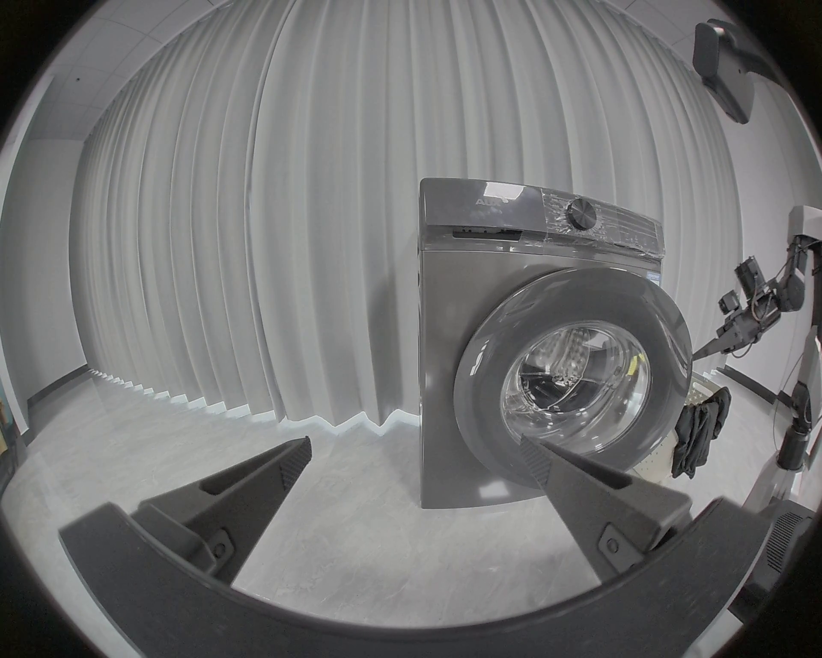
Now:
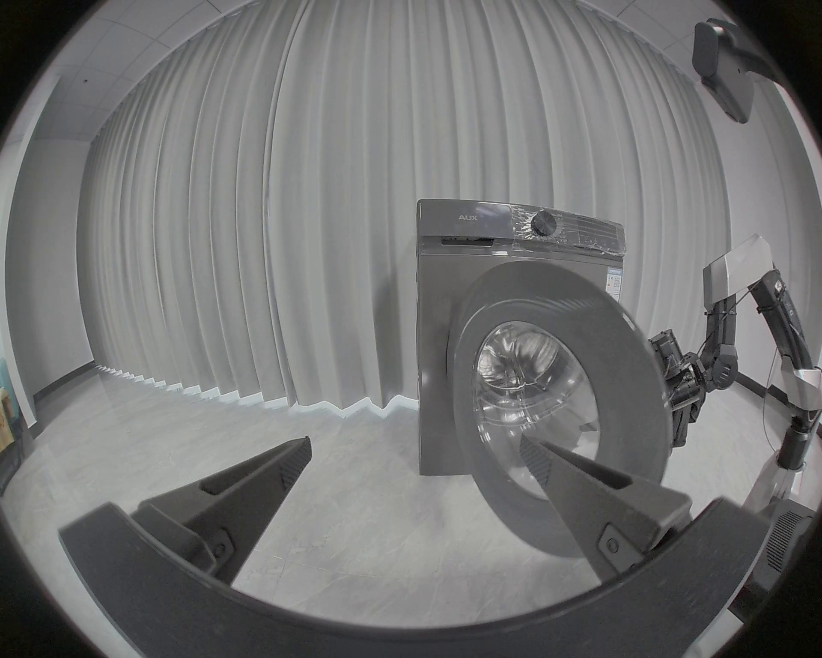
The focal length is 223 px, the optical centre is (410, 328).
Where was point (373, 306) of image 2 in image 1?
[368, 312]
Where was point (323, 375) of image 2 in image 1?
[313, 388]
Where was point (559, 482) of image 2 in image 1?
on the gripper
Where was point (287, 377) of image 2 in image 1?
[274, 389]
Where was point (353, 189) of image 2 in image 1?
[345, 177]
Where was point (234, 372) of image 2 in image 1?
[219, 382]
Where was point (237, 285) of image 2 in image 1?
[219, 287]
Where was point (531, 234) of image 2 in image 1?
[566, 227]
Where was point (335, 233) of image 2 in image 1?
[324, 228]
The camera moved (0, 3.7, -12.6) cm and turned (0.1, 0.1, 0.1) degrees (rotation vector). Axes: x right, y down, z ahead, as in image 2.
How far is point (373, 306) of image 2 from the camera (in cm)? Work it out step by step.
Match in image 1: (368, 312)
Lens distortion: small
Corrected for the turn = (368, 312) rotated by (-0.1, -0.1, -0.1) degrees = (368, 312)
Disparity in y = 312 - 306 = 6 px, too small to triangulate
Estimated depth ~ 91.8 cm
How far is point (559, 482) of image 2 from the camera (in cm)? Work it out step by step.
Match in image 1: it moves with the camera, so can't triangulate
Estimated depth ~ 6.4 cm
